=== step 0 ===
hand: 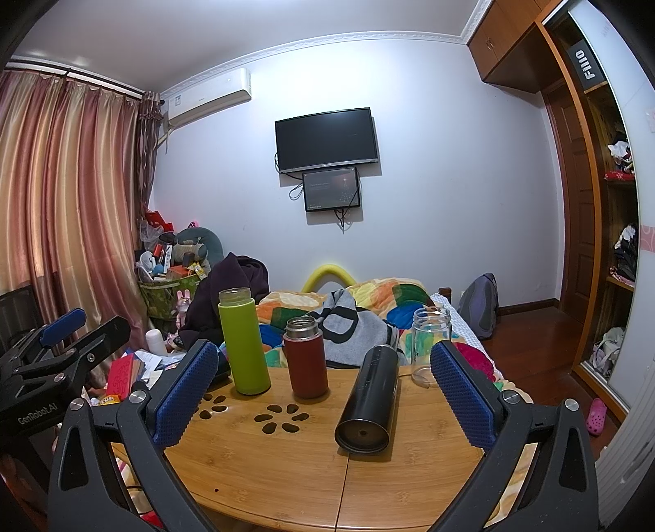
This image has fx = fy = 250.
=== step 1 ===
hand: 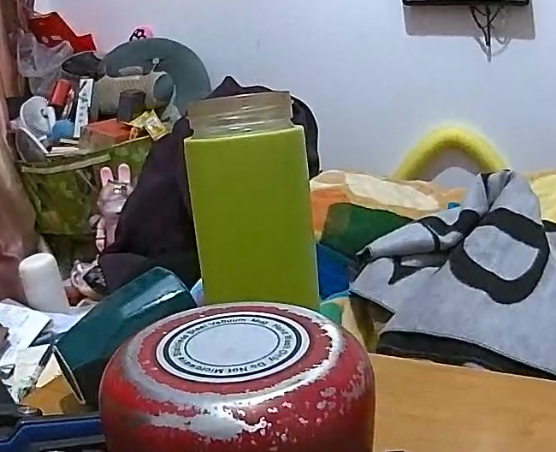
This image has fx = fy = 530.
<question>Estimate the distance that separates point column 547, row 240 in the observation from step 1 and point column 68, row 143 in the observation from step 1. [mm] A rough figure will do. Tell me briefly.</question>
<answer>~1675 mm</answer>
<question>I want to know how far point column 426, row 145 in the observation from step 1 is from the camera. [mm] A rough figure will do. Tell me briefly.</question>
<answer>1723 mm.</answer>
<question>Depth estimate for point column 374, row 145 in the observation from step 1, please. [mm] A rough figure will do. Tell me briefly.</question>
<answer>Roughly 1829 mm from the viewpoint.</answer>
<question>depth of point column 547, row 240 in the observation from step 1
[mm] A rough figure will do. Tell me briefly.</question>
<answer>Roughly 550 mm.</answer>
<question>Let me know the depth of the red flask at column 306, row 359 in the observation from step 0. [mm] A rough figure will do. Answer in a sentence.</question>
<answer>It's about 360 mm away.</answer>
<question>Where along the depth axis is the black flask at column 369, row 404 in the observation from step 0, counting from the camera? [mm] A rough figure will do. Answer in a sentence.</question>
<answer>I'd say 259 mm.</answer>
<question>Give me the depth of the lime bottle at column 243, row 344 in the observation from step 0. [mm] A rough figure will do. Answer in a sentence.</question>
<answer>Its depth is about 375 mm.</answer>
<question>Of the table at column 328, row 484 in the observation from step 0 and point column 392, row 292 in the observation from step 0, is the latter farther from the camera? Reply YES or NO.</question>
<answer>YES</answer>
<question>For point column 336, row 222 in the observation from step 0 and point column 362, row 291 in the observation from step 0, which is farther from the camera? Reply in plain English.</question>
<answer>Point column 336, row 222 in the observation from step 0, by depth.</answer>
